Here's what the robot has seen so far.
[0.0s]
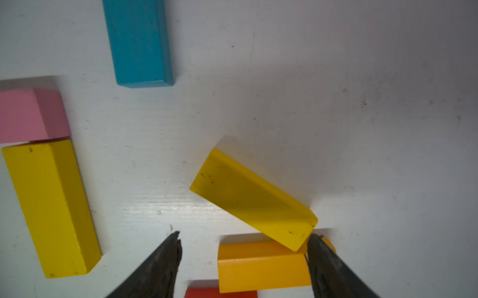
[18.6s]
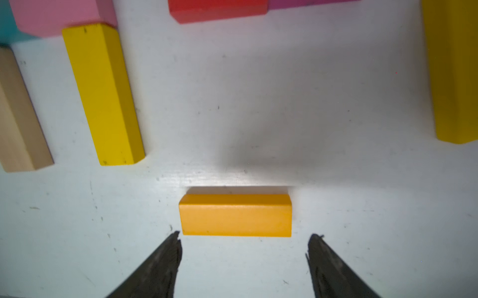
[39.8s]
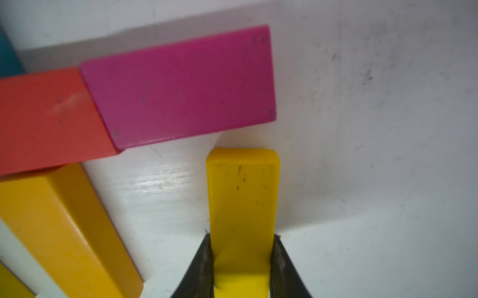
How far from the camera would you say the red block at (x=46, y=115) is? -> Around 2.2 inches.
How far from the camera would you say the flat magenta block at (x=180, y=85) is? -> Depth: 2.1 inches.
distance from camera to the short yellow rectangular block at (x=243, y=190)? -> I'd estimate 2.8 inches.
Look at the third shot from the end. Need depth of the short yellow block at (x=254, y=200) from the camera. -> Roughly 4.5 inches from the viewpoint.
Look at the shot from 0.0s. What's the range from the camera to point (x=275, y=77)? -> Estimated at 4.5 inches.
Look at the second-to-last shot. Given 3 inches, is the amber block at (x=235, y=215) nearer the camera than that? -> no
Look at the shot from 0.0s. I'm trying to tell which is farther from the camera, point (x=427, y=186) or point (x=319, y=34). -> point (x=427, y=186)
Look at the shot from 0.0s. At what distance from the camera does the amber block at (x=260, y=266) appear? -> I'd say 4.9 inches.
